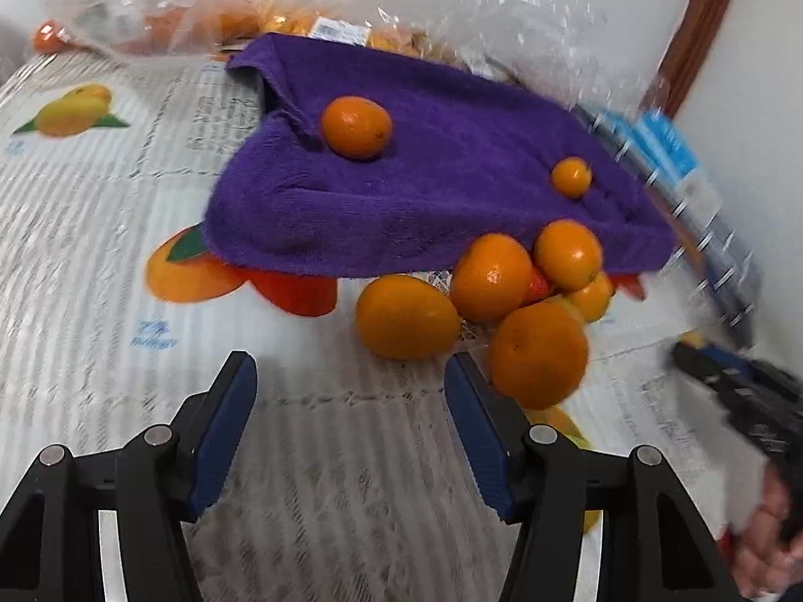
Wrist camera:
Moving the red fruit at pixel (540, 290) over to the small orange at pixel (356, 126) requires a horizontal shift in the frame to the left.
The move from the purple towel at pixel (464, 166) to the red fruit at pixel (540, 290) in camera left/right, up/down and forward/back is 1.2 cm to the right, 8.0 cm down and 8.7 cm back.
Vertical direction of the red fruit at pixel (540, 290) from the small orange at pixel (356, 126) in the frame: down
